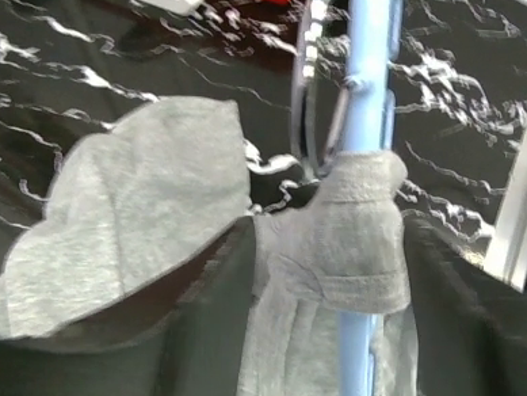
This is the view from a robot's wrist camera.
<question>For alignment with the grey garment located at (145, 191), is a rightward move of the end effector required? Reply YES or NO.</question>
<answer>NO</answer>
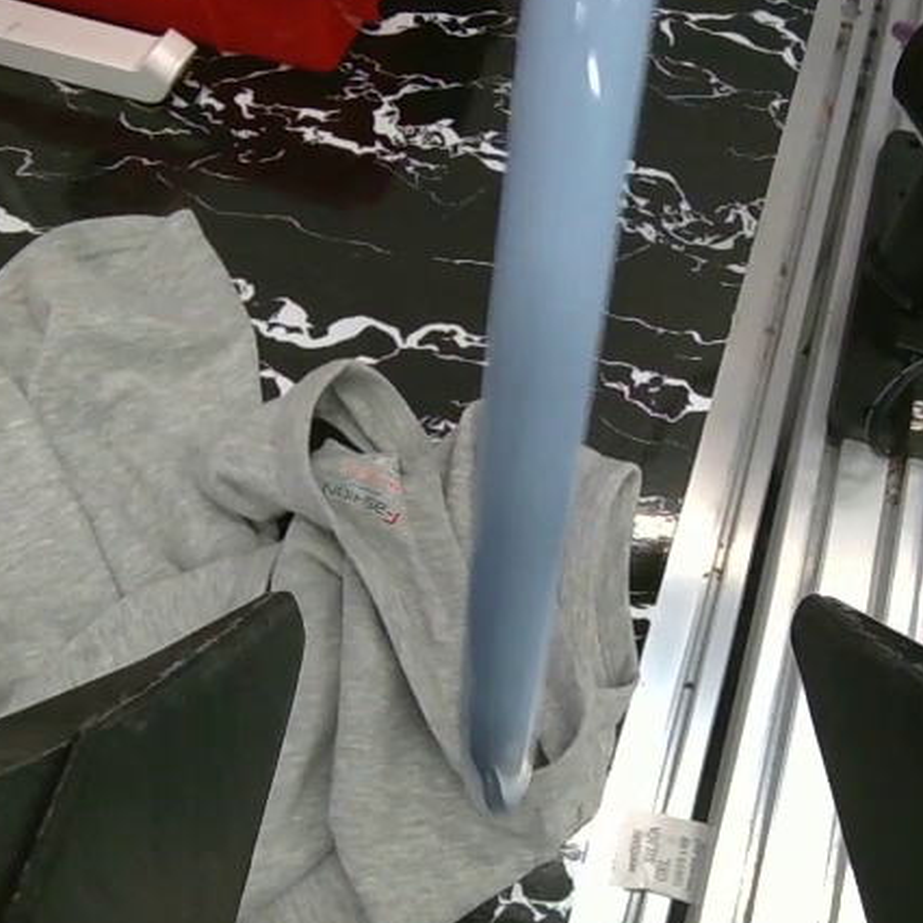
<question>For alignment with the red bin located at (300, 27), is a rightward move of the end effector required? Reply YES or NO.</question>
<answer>NO</answer>
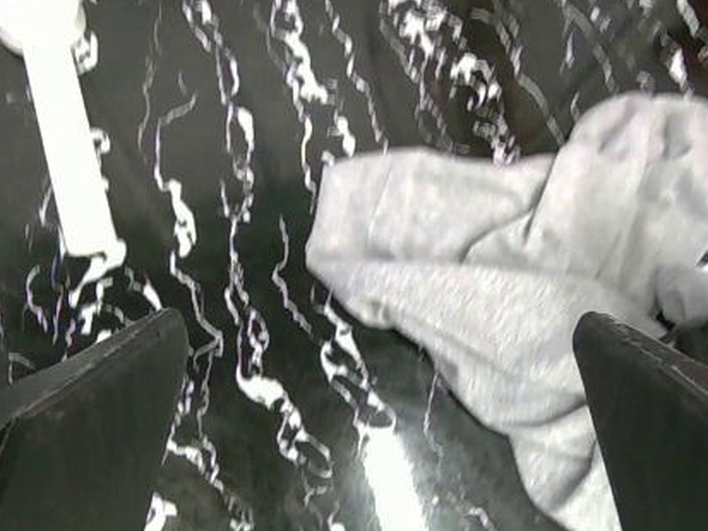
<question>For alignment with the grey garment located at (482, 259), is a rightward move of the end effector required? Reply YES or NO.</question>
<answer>YES</answer>
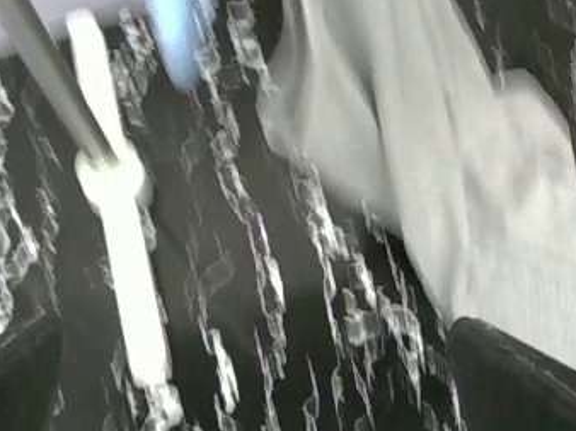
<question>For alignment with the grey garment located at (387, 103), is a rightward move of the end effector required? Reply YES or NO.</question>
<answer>YES</answer>
